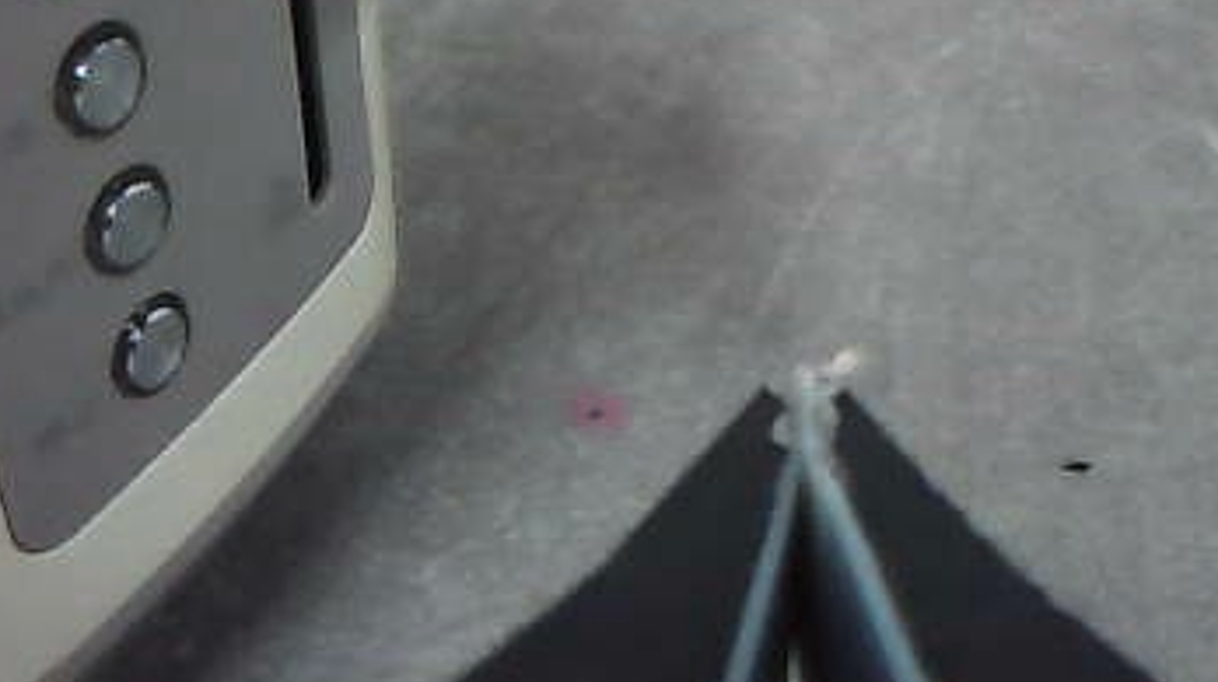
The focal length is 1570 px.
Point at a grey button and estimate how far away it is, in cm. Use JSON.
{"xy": [152, 344], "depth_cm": 20.6}
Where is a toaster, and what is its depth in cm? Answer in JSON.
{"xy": [43, 250], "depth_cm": 18.3}
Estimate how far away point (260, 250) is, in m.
0.227
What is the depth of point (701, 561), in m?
0.097
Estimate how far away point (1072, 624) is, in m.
0.091
